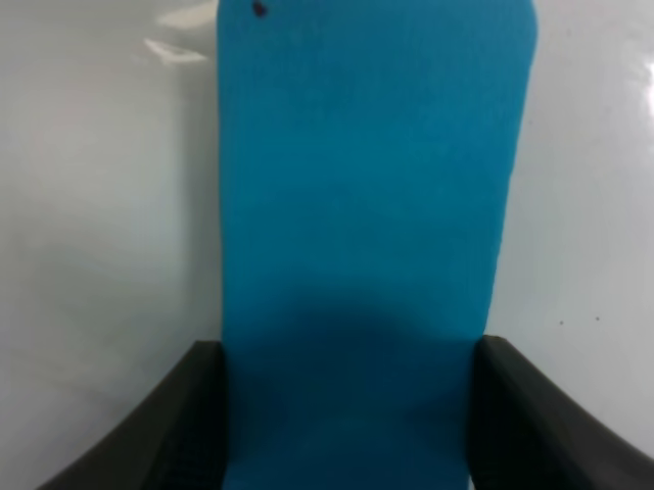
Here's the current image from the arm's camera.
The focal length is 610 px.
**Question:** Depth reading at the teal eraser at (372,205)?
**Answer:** About 0.103 m from the camera.

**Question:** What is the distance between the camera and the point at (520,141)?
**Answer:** That's 0.115 m.

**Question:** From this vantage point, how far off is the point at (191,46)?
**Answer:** It's roughly 0.111 m from the lens.

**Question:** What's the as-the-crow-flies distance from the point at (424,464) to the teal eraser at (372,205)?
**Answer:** Best guess: 0.049 m.

